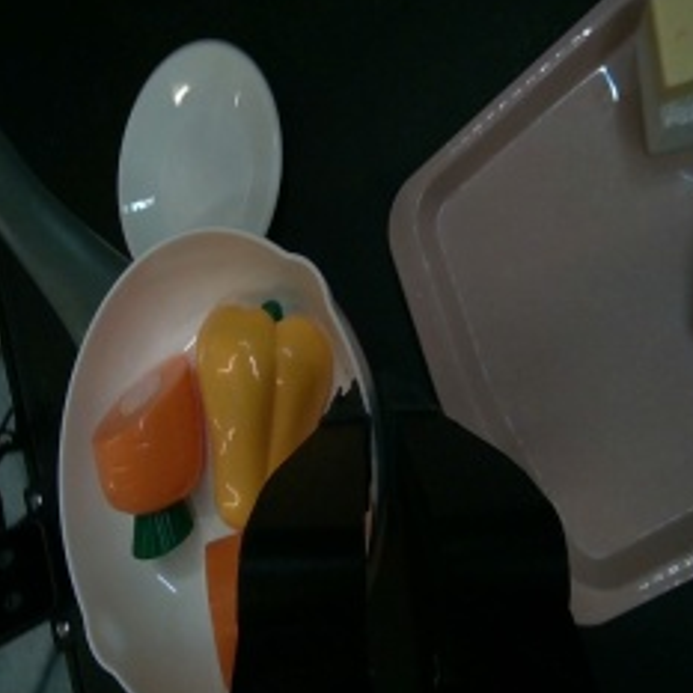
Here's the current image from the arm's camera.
<question>Figure out whether the pink tray @ <536, 292> or the plate @ <200, 138> is nearer the camera. Answer in a sentence.</question>
<answer>The closer one is the pink tray.</answer>
<question>What's the straight distance from point <626, 194> over to the plate @ <200, 138>? Roughly is fine. Tell me briefly.</question>
<answer>Roughly 184 mm.</answer>
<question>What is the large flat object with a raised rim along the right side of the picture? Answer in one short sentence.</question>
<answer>It is a pale pink tray.</answer>
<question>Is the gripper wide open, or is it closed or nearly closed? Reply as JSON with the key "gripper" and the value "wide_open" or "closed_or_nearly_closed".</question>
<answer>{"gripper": "closed_or_nearly_closed"}</answer>
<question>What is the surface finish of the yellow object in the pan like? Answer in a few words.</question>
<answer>Smooth and glossy, with shiny highlights</answer>
